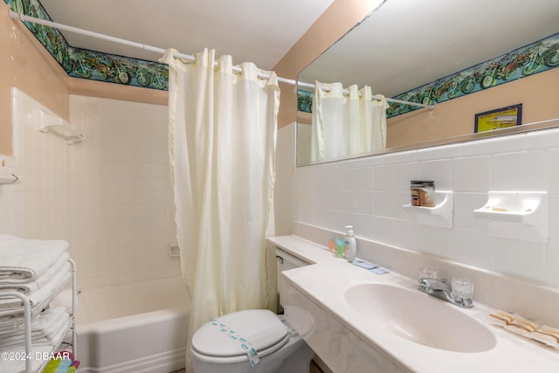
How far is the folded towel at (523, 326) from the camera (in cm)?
58.6
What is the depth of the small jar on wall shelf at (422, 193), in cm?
88.0
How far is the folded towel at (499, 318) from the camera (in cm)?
62.3
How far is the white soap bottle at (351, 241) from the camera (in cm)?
116.3
